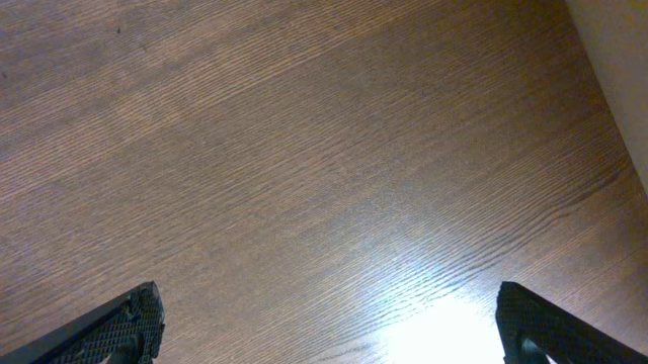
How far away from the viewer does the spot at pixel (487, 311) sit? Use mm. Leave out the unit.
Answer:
343
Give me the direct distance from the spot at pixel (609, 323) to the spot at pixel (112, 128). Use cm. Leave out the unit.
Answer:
55.6
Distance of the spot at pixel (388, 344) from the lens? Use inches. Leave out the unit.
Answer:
12.7
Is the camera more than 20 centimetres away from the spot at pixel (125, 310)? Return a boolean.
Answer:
false
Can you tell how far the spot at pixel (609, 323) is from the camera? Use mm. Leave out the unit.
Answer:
372
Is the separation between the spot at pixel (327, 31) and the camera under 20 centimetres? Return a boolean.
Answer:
false
